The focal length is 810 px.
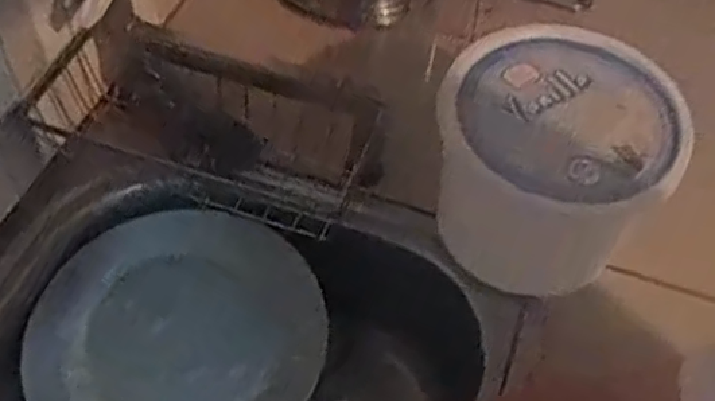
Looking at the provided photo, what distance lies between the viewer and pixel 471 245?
1.977ft

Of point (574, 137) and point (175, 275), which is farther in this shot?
point (175, 275)

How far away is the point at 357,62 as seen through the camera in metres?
0.792

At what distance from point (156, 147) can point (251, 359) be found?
192 millimetres

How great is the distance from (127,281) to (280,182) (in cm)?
14.6

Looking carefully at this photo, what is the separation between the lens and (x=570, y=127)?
53.8 cm

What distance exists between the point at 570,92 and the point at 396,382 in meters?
0.296

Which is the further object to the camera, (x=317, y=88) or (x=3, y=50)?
(x=317, y=88)

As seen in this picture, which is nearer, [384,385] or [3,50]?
[3,50]

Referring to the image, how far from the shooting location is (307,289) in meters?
0.657

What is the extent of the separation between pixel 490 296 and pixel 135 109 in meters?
0.323

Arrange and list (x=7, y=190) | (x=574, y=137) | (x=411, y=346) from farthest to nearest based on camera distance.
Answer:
(x=411, y=346)
(x=7, y=190)
(x=574, y=137)

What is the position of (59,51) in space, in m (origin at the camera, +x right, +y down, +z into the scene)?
(-0.232, -0.116, 0.626)

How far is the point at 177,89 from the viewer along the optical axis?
2.096 feet

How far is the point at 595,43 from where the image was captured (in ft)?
1.908

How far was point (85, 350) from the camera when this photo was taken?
603 millimetres

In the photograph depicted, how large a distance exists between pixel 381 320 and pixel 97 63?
0.321 metres

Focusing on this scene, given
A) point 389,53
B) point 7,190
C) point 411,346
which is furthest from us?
point 389,53

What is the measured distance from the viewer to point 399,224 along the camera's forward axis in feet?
2.124

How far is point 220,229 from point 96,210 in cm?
10.0

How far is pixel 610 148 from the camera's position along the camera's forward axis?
20.79 inches

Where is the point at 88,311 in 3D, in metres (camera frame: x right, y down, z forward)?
(-0.210, 0.087, 0.621)

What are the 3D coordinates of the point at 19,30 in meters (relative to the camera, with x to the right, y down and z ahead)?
(-0.243, -0.122, 0.577)
